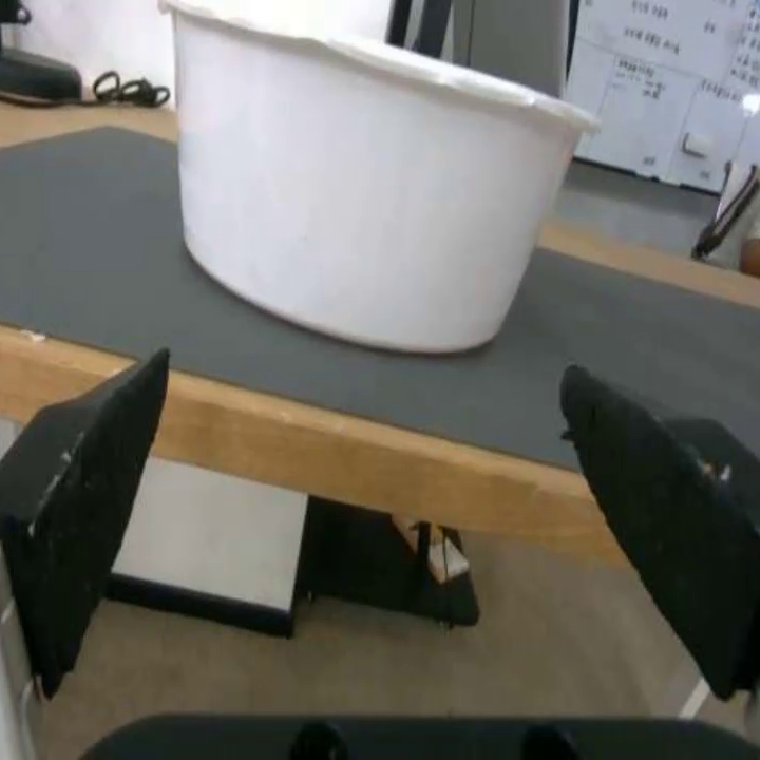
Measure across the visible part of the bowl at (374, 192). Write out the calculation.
Actual size ≈ 17.7 cm
Edges: (178, 120), (532, 250)
Apparent size = √((532 - 178)² + (250 - 120)²) = 377 px
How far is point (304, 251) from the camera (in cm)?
22.5
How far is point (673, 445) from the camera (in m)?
0.090
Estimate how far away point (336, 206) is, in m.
0.213
